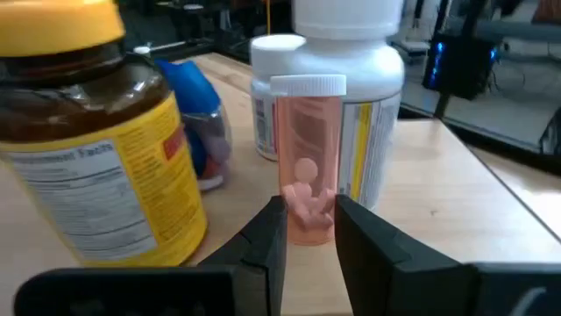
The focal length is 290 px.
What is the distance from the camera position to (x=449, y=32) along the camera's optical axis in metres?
2.40

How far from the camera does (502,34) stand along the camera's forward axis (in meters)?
2.34

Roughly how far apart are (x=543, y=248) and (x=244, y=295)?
204mm

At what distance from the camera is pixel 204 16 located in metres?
2.17

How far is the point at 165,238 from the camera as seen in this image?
0.14 metres

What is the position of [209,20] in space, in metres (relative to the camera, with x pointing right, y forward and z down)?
(-0.596, 2.218, -1.074)

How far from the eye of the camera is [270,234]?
72 millimetres

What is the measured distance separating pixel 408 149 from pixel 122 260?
0.23 m

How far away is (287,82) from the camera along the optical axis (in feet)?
0.31

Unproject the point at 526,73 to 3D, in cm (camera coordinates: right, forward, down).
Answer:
(205.5, 240.6, -72.0)

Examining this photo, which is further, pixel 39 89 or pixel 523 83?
pixel 523 83

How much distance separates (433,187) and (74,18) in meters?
0.22

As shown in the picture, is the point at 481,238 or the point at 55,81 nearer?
the point at 55,81

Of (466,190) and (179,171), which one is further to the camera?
(466,190)

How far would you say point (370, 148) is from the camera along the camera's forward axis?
0.499 ft

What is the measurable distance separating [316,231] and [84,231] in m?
0.10

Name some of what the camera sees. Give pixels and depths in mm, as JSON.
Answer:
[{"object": "pink vial", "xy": [306, 150], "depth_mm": 105}, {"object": "large white bottle", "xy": [359, 104], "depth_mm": 135}]

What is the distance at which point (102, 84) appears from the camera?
10.6 cm
